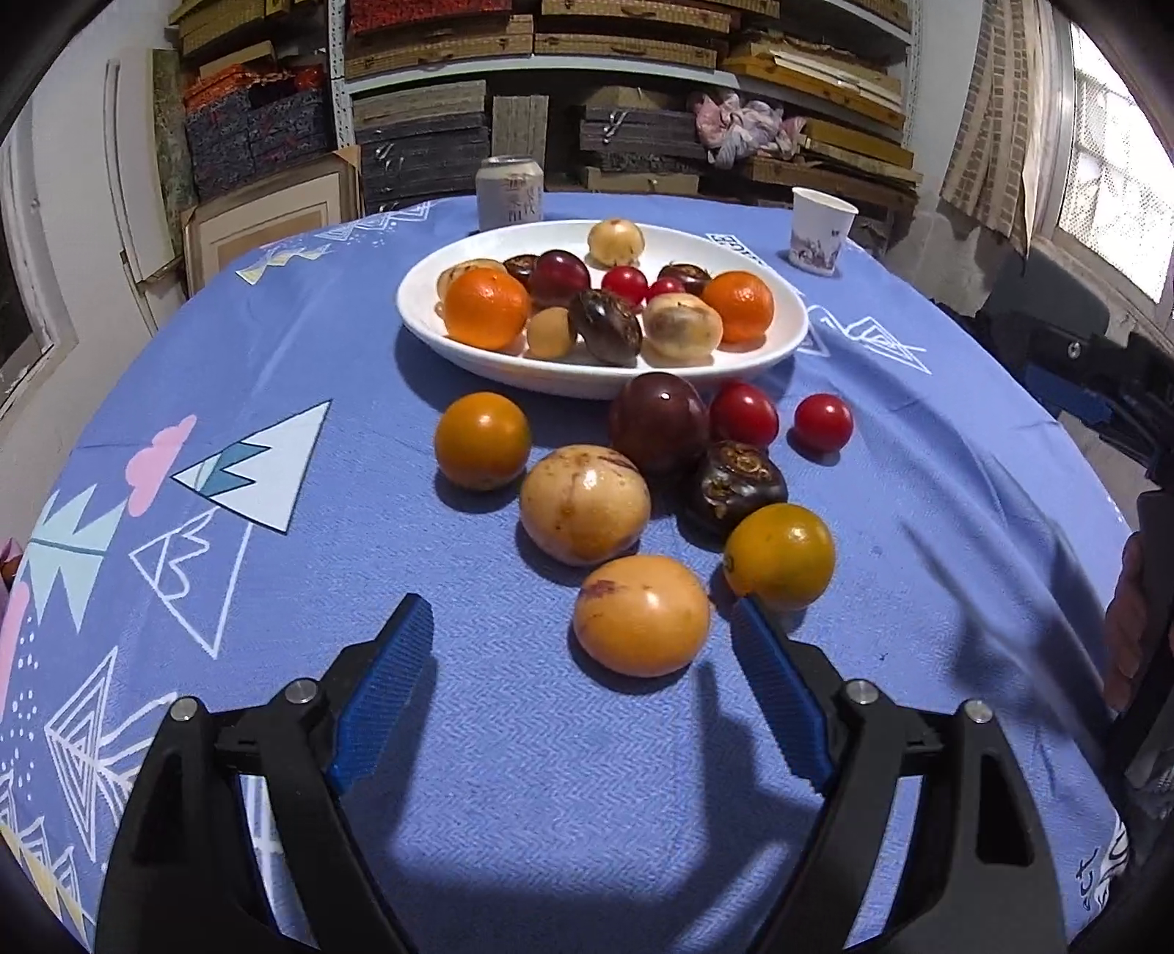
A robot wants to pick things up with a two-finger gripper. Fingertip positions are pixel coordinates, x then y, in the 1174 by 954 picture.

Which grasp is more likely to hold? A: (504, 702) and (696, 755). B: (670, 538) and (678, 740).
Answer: B

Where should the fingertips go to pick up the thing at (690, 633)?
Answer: [[544, 599], [733, 657]]

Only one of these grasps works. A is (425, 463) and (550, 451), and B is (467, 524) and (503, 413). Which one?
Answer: A

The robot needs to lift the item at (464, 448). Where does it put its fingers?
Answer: [[400, 454], [584, 470]]

